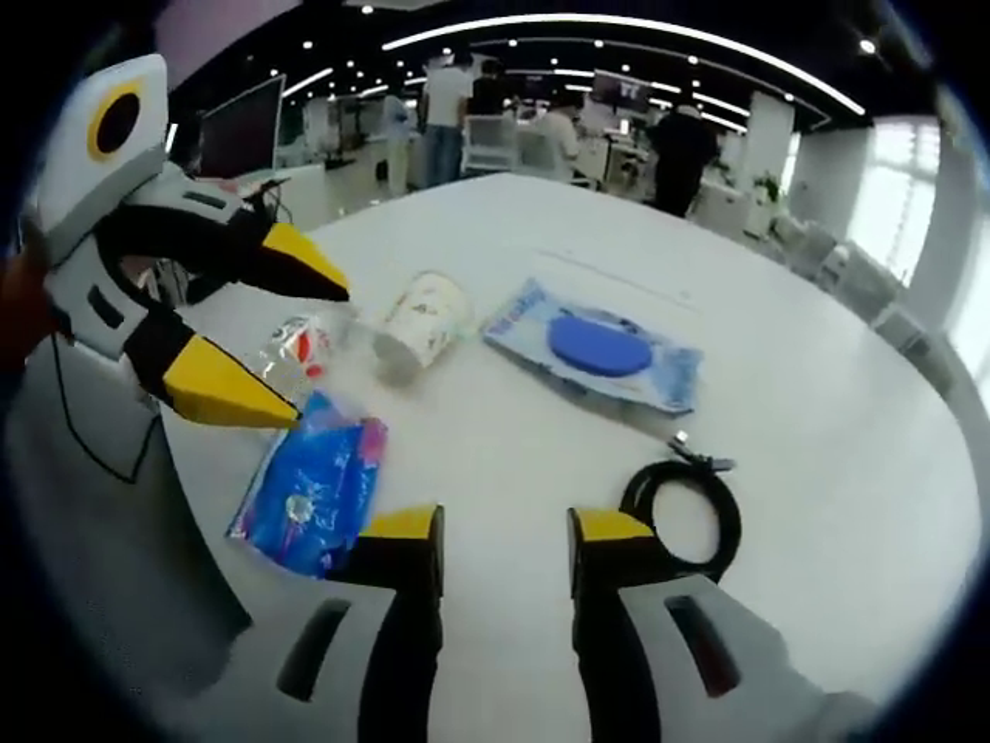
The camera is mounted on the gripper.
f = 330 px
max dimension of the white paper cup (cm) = 9.8
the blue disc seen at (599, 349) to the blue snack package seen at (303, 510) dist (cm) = 28.1
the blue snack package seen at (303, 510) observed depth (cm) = 16.9
